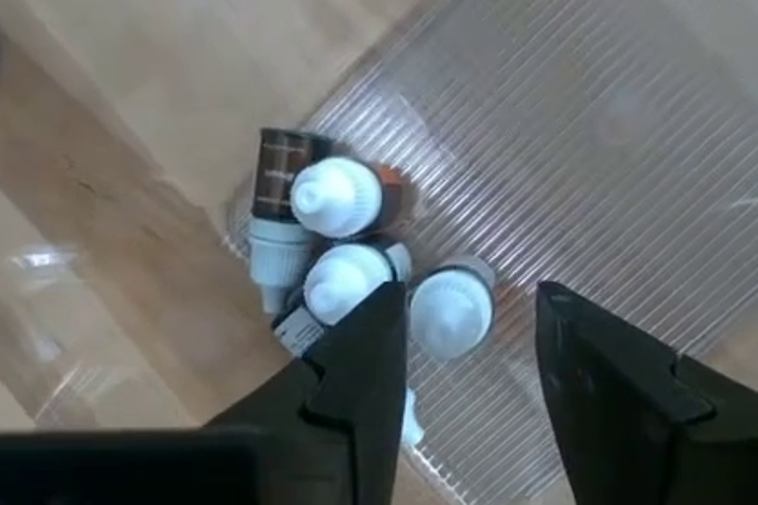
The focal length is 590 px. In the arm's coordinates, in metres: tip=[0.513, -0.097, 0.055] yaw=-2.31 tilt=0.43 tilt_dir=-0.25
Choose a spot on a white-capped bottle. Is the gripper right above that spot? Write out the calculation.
White-capped bottle: at (453, 300)
Spot straight below the gripper: (491, 284)
Gap right in the picture: about -0.008 m
Gap up in the picture: about -0.003 m
Picture right, in the arm's axes = (cos(yaw), sin(yaw)) = (cos(-2.31), sin(-2.31)) = (-0.674, -0.739)
Picture up, in the arm's axes = (-sin(yaw), cos(yaw)) = (0.739, -0.674)
Move = gap right * picture right + gap up * picture up = -0.008 * (-0.674, -0.739) + (-0.003) * (0.739, -0.674) = (0.003, 0.008) m
Goal = tip + move = (0.513, -0.097) + (0.003, 0.008) = (0.516, -0.089) m
Length of the move = sqrt(0.003^2 + 0.008^2) = 0.009 m
Lined up (within 0.02 m)? 0.009 < 0.02, so yes
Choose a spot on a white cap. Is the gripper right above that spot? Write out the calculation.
White cap: at (335, 193)
Spot straight below the gripper: (491, 284)
Gap right in the picture: about -0.032 m
Gap up in the picture: about 0.022 m
Picture right, in the arm's axes = (cos(yaw), sin(yaw)) = (cos(-2.31), sin(-2.31)) = (-0.674, -0.739)
Picture up, in the arm's axes = (-sin(yaw), cos(yaw)) = (0.739, -0.674)
Move = gap right * picture right + gap up * picture up = -0.032 * (-0.674, -0.739) + 0.022 * (0.739, -0.674) = (0.038, 0.009) m
Goal = tip + move = (0.513, -0.097) + (0.038, 0.009) = (0.551, -0.088) m
Length of the move = sqrt(0.038^2 + 0.009^2) = 0.039 m
Lined up (within 0.02 m)? 0.039 >= 0.02, so no
